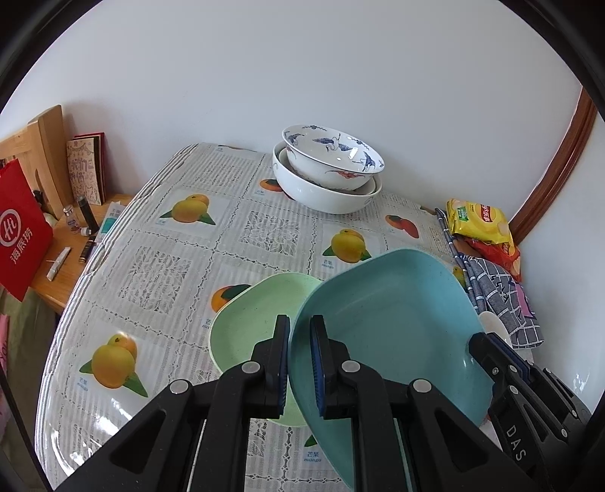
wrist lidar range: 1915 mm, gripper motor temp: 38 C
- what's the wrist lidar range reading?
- The wrist lidar range reads 1915 mm.
- quick check: pixel (x=466, y=383) or the tabletop near (x=181, y=265) closer to cam?
- Pixel (x=466, y=383) is closer to the camera.
- how far away is pixel (x=446, y=312) from the camera in this shot
- That's 5.9 inches.
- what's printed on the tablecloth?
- It has a newspaper-style text print with pictures of fruit.
- What's the camera's distance to the blue plate near (x=389, y=322)?
- 5.6 inches.
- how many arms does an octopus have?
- eight
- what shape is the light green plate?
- It's a square-ish shape with rounded corners.
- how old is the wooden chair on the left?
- Can't tell its age from a photo.
